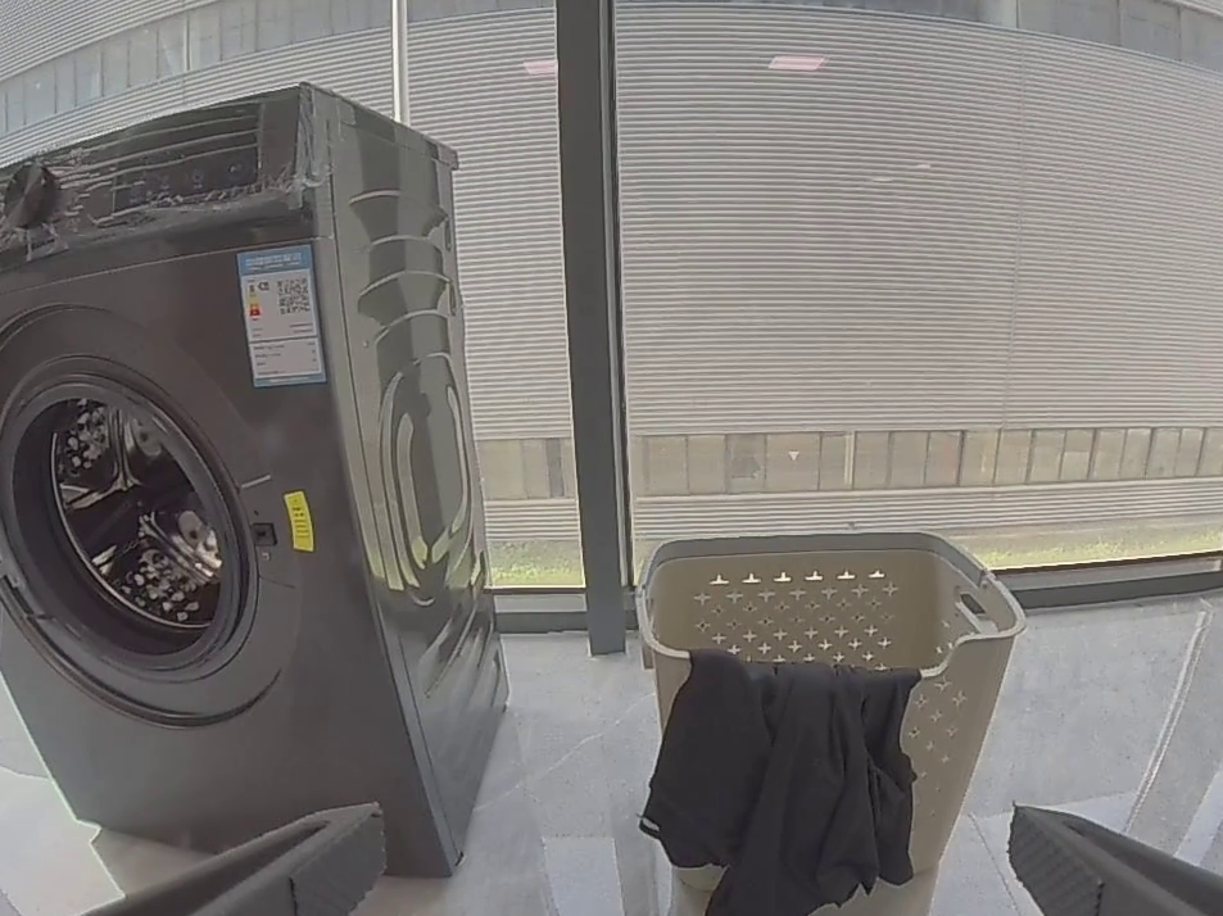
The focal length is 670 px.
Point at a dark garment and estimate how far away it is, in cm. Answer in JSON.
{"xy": [784, 778], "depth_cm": 56.7}
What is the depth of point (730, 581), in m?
0.83
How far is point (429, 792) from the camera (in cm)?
65.9
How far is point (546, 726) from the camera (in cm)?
100.1
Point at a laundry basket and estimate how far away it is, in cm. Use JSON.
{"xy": [922, 606], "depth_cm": 82.0}
